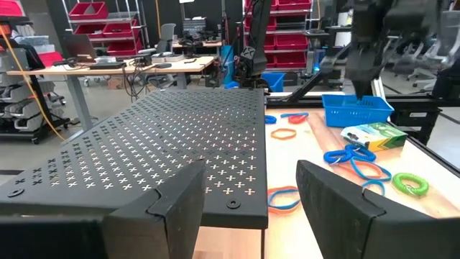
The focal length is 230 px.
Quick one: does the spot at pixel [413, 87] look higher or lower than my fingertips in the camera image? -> higher
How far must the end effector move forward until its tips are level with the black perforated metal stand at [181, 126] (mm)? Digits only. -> 167
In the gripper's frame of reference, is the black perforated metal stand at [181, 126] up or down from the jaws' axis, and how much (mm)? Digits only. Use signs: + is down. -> 35
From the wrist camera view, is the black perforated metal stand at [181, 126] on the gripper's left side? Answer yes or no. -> yes
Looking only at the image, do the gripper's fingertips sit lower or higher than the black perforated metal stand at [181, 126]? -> lower
